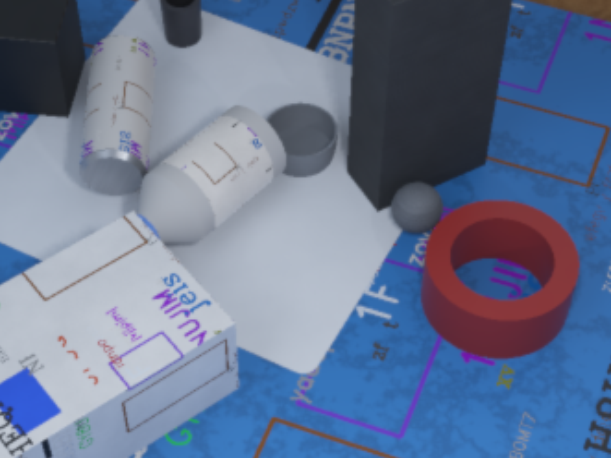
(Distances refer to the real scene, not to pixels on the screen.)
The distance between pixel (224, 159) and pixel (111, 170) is 9 centimeters.
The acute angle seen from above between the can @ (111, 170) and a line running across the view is 90°.
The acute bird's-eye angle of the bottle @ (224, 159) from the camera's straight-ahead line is 41°.
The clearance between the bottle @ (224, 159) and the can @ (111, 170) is 1 centimeter.
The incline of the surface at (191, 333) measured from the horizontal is 0°.
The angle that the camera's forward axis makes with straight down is 39°.
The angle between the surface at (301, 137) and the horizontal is 0°.
